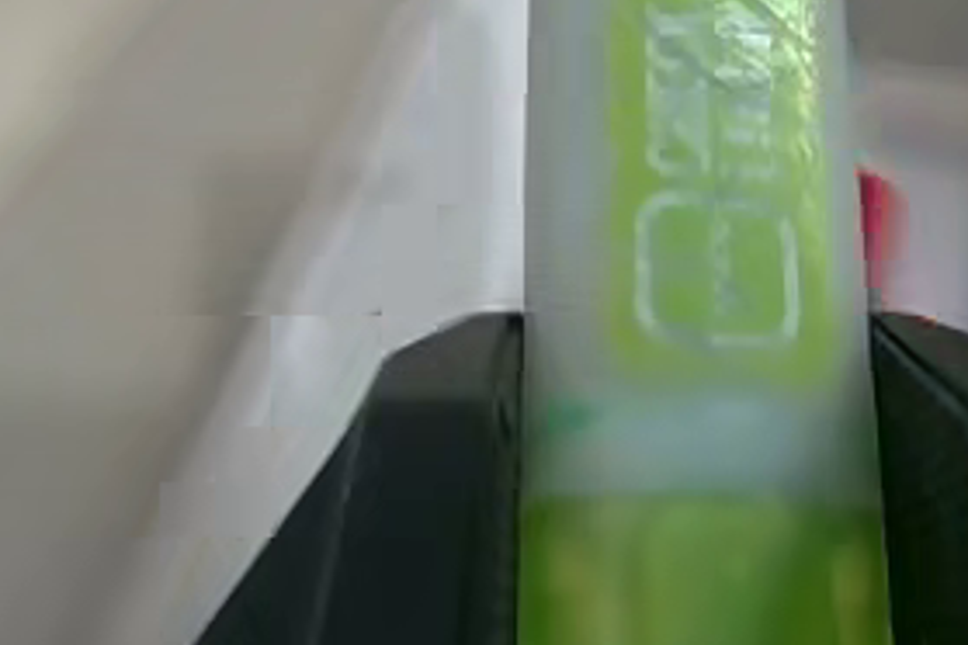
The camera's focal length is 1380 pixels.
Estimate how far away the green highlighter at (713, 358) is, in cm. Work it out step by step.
Real size ≈ 2.3 cm
Edges: (529, 358), (869, 358)
Apparent size = 869 - 529 = 340 px
Distance = focal length · real size / apparent size = 1380 · 2.3 / 340 = 9.3 cm
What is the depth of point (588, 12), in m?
0.102
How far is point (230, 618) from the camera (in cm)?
6.5
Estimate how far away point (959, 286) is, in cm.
27.1
